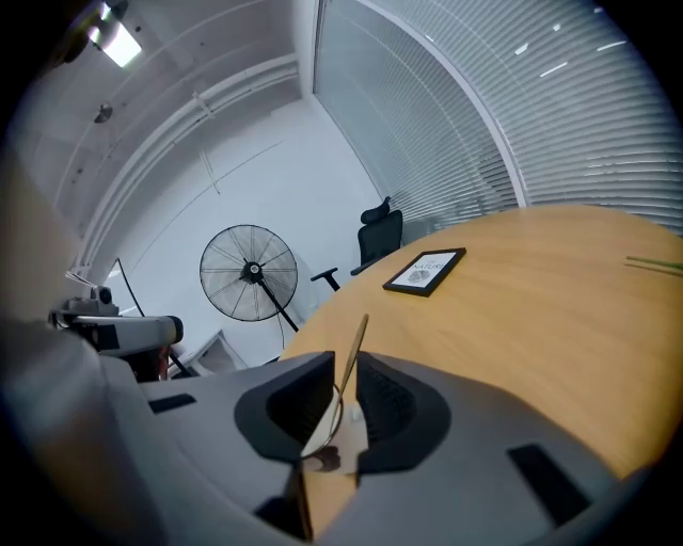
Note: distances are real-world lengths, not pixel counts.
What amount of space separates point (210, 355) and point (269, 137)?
2.56 m

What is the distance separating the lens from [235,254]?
1134mm

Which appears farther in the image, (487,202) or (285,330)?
(285,330)

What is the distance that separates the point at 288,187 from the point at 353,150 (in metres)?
0.70

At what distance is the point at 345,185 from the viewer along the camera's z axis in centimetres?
144.9

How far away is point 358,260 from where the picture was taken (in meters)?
1.60

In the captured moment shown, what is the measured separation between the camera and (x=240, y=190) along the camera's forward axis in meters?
1.36

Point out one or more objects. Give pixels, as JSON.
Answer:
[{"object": "cup", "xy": [322, 431]}, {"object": "wooden spoon", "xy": [360, 337]}]

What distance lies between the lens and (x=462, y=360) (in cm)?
15.6

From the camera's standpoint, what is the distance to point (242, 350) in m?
1.60

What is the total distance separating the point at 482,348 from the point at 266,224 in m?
1.69

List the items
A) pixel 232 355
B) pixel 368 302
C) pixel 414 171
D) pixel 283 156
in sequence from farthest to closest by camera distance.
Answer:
1. pixel 232 355
2. pixel 283 156
3. pixel 414 171
4. pixel 368 302

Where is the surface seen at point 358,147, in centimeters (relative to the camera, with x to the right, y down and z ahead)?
(12.1, -106.2, 117.8)

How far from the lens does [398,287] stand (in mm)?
389

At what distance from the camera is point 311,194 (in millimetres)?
1450

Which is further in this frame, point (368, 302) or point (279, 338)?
point (279, 338)

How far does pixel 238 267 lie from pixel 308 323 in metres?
1.00

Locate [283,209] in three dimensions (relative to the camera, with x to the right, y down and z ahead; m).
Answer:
(-0.586, -0.601, 1.449)
